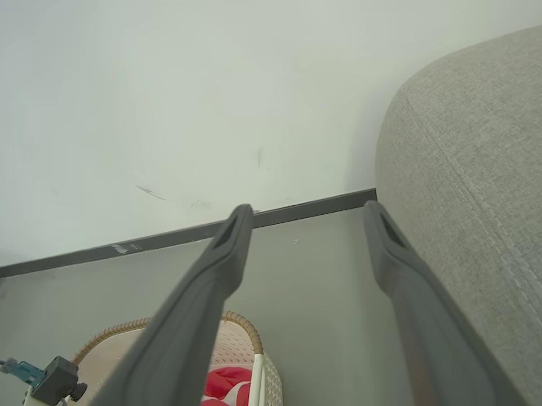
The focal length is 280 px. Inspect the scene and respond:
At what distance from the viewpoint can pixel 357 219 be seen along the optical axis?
580 millimetres

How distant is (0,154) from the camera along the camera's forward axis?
0.560m

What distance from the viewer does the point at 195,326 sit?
0.225 feet

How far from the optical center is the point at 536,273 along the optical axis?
0.374ft

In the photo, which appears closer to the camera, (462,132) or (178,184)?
(462,132)

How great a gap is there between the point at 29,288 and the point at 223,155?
736mm

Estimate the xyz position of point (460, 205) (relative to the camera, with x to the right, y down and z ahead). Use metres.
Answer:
(0.117, 0.002, 0.163)

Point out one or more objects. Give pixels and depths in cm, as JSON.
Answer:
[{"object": "dark baseboard", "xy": [157, 239], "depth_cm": 72.1}, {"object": "seat", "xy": [525, 198], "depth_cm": 13.1}, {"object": "basket", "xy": [239, 339], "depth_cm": 38.3}]

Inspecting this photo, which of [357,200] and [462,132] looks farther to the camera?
[357,200]

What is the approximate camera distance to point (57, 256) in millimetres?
811

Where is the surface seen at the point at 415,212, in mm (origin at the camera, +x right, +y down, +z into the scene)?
(115, 7, 213)

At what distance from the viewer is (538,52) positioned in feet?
0.607

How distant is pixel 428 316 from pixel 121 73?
49.9 cm

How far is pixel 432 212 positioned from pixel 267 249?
448 millimetres

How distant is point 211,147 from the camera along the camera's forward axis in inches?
20.23

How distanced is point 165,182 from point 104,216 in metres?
0.203

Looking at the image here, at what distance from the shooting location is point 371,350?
407mm

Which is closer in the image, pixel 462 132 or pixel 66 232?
pixel 462 132
